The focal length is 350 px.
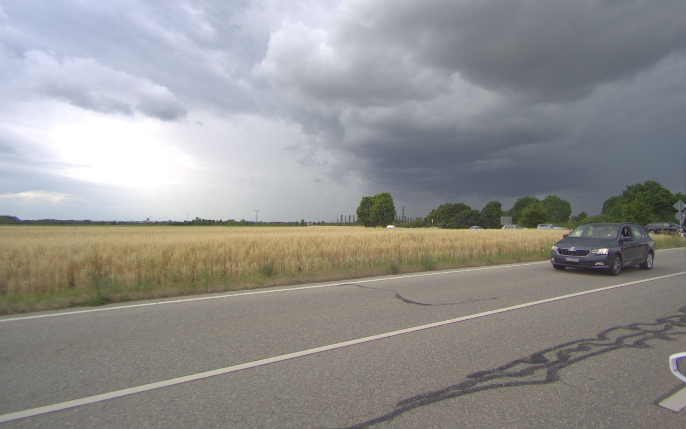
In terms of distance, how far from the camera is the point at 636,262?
12.0 metres

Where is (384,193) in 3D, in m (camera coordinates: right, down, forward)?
(8.31, -4.80, 74.33)

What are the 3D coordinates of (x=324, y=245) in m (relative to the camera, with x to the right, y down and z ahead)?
(-0.65, 0.84, 11.06)

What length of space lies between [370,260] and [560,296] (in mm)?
5299

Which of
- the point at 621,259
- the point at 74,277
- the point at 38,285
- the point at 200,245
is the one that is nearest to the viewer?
the point at 38,285

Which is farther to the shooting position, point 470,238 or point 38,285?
point 470,238

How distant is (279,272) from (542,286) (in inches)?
239

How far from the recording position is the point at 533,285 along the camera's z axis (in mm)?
7883

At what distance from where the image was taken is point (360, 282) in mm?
8284

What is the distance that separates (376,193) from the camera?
74801 mm

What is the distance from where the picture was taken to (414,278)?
8.56 metres

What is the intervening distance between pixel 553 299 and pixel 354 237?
6.95 meters

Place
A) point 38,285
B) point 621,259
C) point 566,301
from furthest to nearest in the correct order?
1. point 621,259
2. point 38,285
3. point 566,301

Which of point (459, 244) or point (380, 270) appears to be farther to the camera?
point (459, 244)

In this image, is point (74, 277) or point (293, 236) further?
point (293, 236)

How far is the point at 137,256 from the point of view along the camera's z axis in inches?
325

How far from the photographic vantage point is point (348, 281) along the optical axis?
831 cm

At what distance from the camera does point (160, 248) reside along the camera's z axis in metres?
8.99

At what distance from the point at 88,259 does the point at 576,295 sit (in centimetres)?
1058

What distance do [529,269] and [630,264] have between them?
4301 mm

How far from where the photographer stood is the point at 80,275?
7.07m

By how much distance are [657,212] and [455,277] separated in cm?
7992

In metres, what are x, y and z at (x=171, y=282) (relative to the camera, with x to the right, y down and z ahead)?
(-3.87, 1.39, 7.81)
